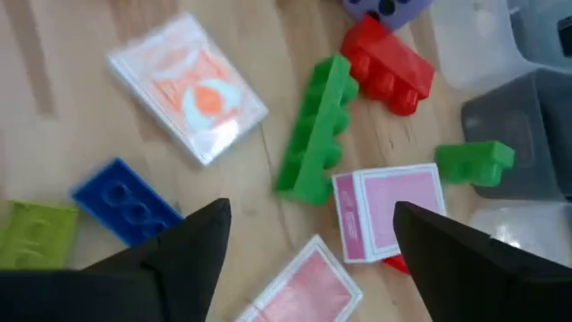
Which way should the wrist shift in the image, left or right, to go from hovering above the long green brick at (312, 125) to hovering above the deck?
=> left
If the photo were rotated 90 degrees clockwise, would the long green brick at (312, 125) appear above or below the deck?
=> below
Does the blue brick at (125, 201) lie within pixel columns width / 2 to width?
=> no
